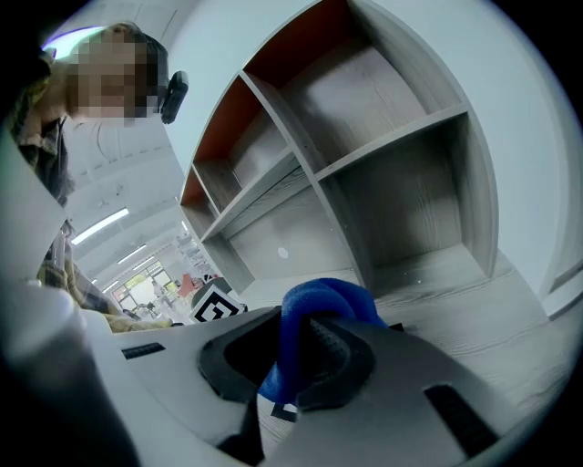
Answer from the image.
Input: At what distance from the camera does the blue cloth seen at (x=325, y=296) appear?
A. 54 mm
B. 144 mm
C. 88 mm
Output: C
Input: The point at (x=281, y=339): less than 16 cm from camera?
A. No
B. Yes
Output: B
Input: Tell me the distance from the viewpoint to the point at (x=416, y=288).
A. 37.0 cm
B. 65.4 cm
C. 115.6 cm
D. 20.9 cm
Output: D
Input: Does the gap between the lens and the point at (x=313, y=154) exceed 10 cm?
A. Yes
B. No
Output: A
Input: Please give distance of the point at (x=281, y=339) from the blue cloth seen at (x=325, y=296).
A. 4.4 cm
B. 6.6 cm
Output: A
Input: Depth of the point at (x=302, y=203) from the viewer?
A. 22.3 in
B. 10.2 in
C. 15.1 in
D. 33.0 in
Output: C
